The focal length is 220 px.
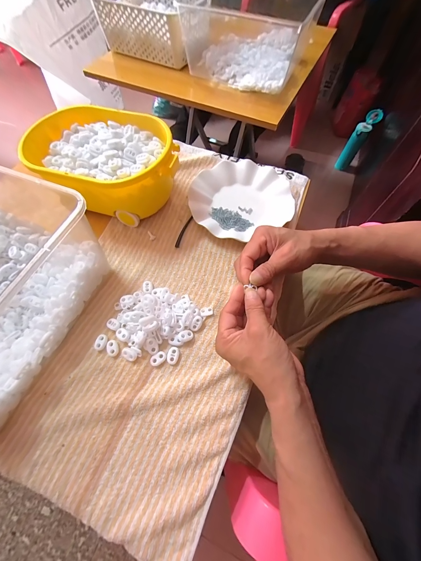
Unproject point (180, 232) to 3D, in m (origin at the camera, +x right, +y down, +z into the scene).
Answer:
(-0.053, -0.085, 0.396)

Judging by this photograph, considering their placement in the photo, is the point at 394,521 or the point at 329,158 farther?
the point at 329,158

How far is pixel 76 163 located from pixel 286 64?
661mm

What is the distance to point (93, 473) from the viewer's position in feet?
0.84

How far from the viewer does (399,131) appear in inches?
37.90

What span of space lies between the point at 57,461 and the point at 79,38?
4.522 ft

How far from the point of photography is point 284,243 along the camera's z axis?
287mm

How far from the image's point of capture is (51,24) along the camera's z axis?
838 millimetres

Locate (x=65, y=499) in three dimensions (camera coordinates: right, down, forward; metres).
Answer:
(-0.161, 0.243, 0.248)

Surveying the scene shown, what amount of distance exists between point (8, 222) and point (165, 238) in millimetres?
239

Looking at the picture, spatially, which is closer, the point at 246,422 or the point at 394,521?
the point at 394,521

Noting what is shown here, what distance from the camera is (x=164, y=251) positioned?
0.38 m

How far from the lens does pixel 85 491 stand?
0.25 metres

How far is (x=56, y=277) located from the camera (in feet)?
1.06

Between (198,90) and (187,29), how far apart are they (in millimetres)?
160

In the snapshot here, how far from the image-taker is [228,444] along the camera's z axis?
0.874ft

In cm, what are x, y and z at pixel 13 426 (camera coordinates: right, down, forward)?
(-24.5, 18.1, 27.7)

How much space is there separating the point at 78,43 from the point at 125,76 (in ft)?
1.79

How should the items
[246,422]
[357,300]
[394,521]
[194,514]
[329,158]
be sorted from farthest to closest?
[329,158] → [357,300] → [246,422] → [194,514] → [394,521]

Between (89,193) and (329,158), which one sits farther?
(329,158)

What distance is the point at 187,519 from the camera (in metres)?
0.24

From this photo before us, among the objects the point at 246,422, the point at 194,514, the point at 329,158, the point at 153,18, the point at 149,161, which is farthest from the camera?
the point at 329,158

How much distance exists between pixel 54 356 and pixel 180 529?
25.3 cm
